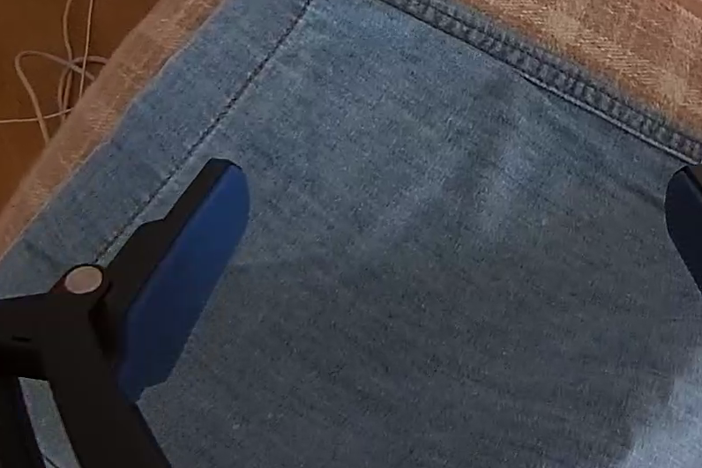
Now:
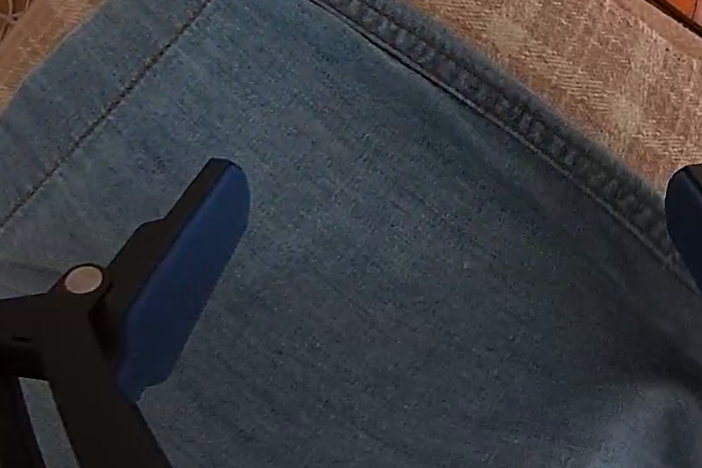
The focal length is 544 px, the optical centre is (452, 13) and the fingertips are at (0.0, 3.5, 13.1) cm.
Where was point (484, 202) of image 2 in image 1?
[552, 167]
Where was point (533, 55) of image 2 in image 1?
[588, 42]
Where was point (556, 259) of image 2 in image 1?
[621, 208]
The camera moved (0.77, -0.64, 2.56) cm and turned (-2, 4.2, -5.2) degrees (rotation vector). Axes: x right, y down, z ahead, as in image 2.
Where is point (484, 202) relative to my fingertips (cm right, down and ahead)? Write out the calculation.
In image 1: (552, 167)
Lens distortion: small
With the camera's turn undone = (552, 167) rotated by (2, -4.2, 5.2) degrees = (497, 152)
Shift in y = 152 - 202 = -50 px
Pixels from centre = 152 - 13 = 139 px
Depth = (focal length · move down - pixels from centre · move ahead) / shift = (544 · (-0.64) - 139 · 2.56) / (-50) = (-348.16 - 355.84) / (-50) = -704 / (-50) = 14.1 cm
Right of the camera ≈ 0.9 cm
Down from the camera ≈ 5.1 cm
From the fingertips = (right, down, depth) - fingertips = (0.9, 5.1, 14.1) - (0.0, 3.5, 13.1) = (0.9, 1.6, 1.0) cm
If I closed now, would that point be between the fingertips? no
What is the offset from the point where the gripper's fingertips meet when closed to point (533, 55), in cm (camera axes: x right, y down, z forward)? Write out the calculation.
In image 1: (588, 42)
Lens distortion: small
With the camera's turn undone = (588, 42) rotated by (2, -4.2, 5.2) degrees = (544, 33)
Shift in y = 33 - 55 = -22 px
Pixels from centre = 33 - 13 = 20 px
Depth = (focal length · move down - pixels from centre · move ahead) / shift = (544 · (-0.64) - 20 · 2.56) / (-22) = (-348.16 - 51.2) / (-22) = -399.36 / (-22) = 18.2 cm
Right of the camera = (x - centre x) · depth / focal length = (533 - 452) · 18.2 / 544 = 2.7 cm
Down from the camera = (y - centre y) · depth / focal length = (55 - 13) · 18.2 / 544 = 1.4 cm
From the fingertips = (right, down, depth) - fingertips = (2.7, 1.4, 18.2) - (0.0, 3.5, 13.1) = (2.7, -2.1, 5.1) cm
If I closed now, would that point be between the fingertips? no
